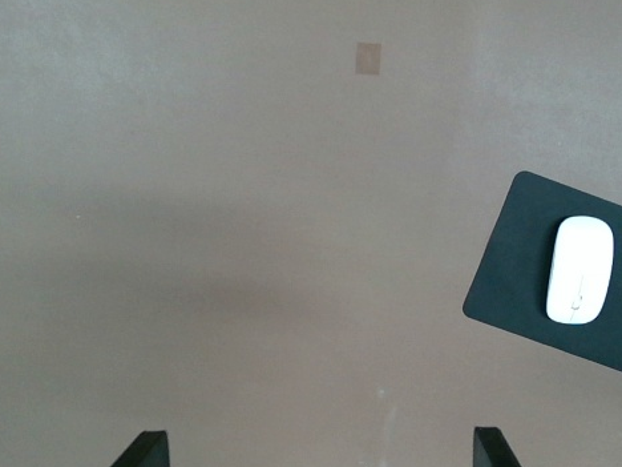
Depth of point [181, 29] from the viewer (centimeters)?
about 52.9 centimeters
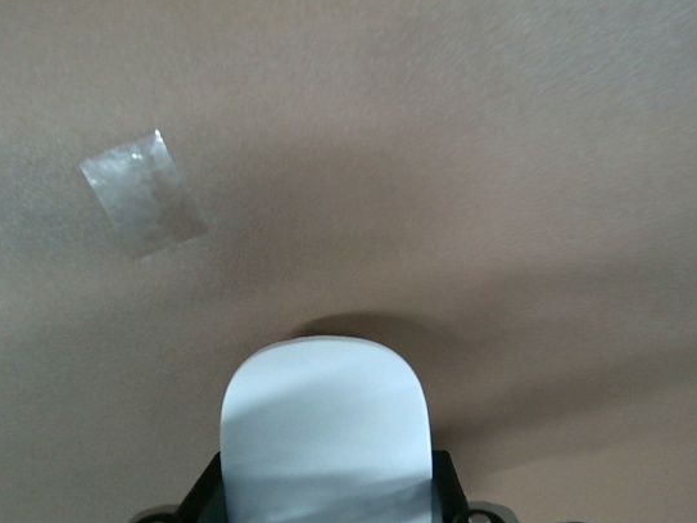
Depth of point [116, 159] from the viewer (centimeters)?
about 13.6 centimeters
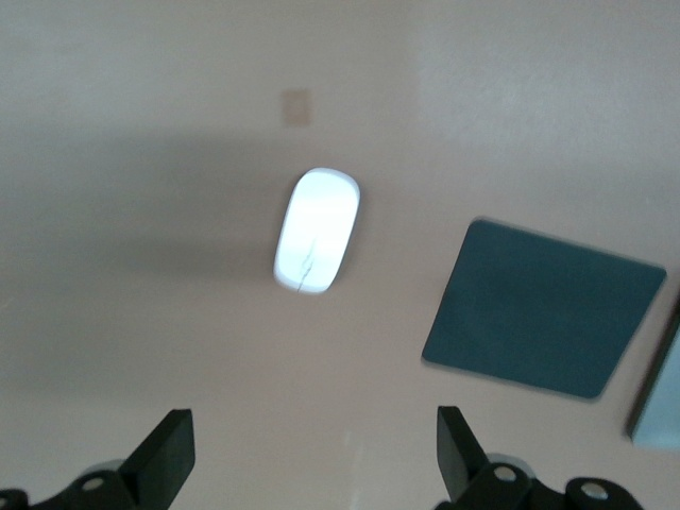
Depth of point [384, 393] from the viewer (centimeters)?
about 44.2 centimeters
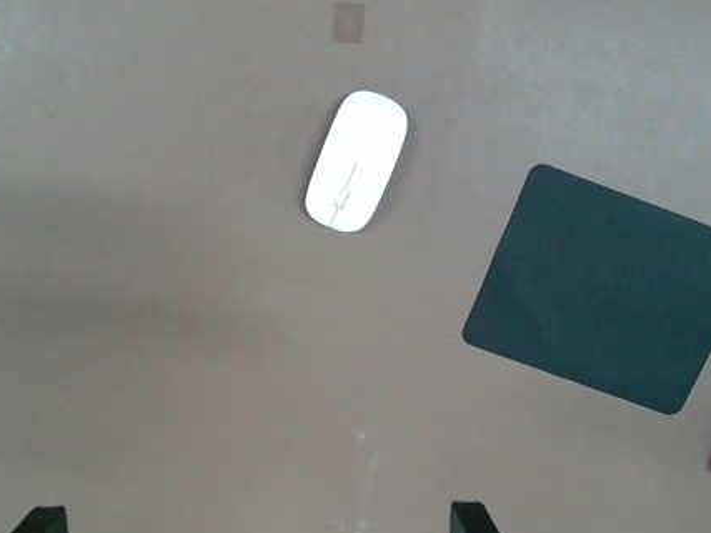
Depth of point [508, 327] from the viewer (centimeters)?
about 56.2 centimeters
